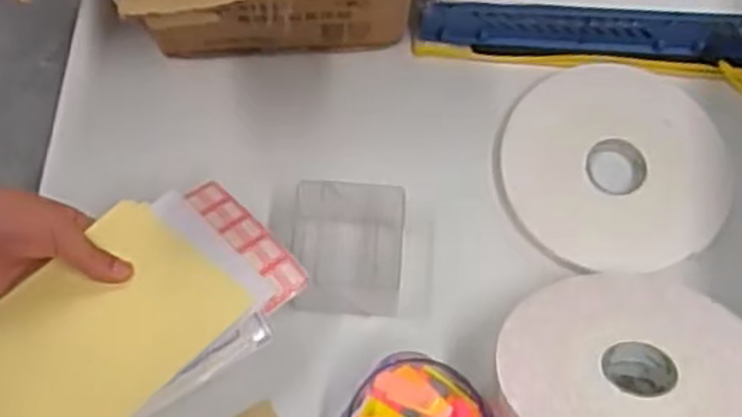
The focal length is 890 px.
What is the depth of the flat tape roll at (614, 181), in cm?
71.3
